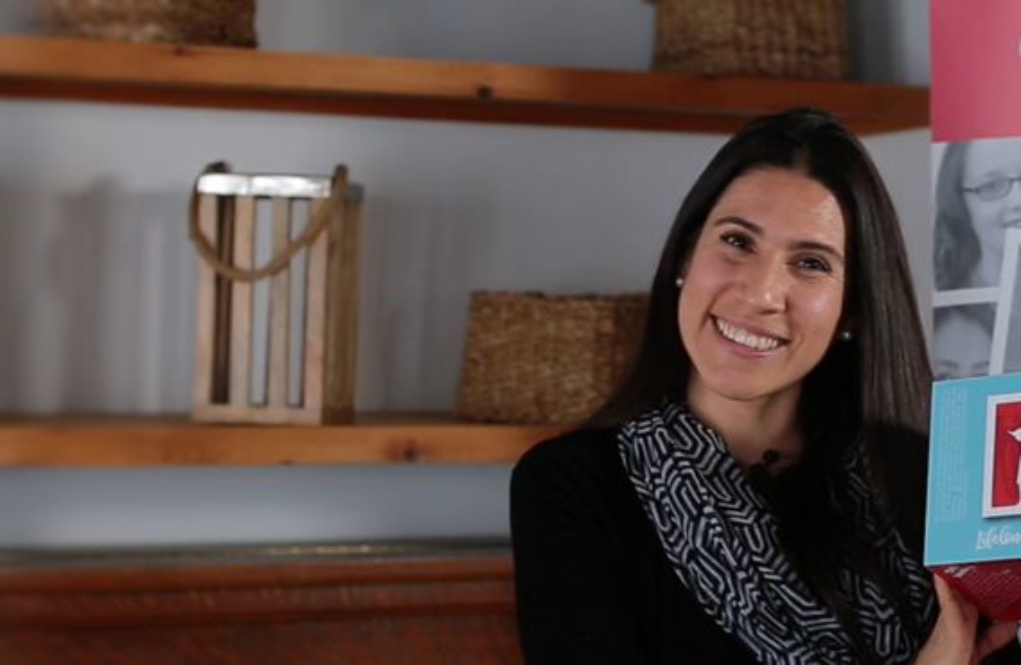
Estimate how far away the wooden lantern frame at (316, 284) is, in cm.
187.1
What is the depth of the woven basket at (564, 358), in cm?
197.6
